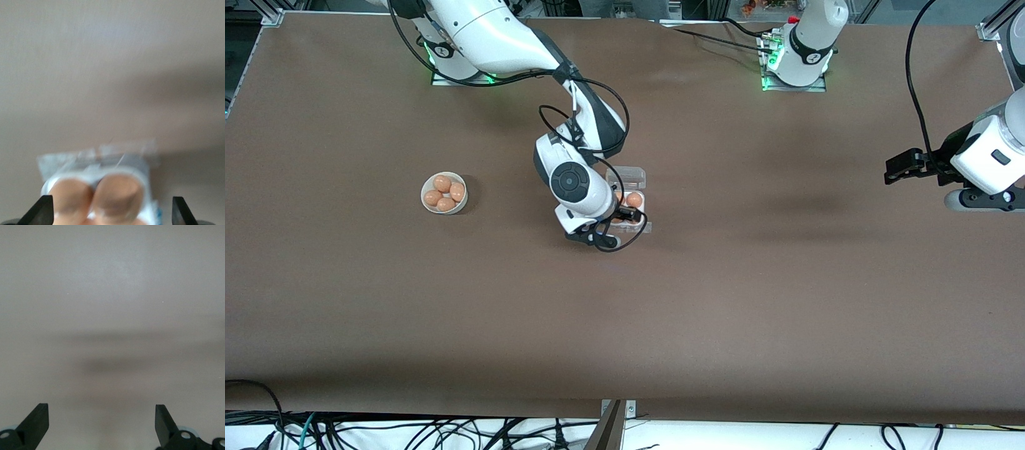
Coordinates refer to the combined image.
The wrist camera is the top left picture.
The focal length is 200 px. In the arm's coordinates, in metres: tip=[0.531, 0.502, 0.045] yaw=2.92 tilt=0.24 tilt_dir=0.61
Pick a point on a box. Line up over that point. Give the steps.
Box: pixel (101, 174)
Spot straight below the gripper: (114, 201)
Gap right in the image ≈ -0.015 m
Gap up in the image ≈ 0.015 m
Image right, in the arm's axes = (cos(yaw), sin(yaw)) = (cos(2.92), sin(2.92)) = (-0.976, 0.220)
Image up, in the arm's axes = (-sin(yaw), cos(yaw)) = (-0.220, -0.976)
Move = gap right · image right + gap up · image up = -0.015 · (-0.976, 0.220) + 0.015 · (-0.220, -0.976) = (0.011, -0.018) m
New position = tip + move = (0.531, 0.502) + (0.011, -0.018) = (0.542, 0.484) m
Length of the move = √(0.011² + (-0.018)²) = 0.021 m
Already lined up (within 0.02 m)? 0.021 ≥ 0.02, so no
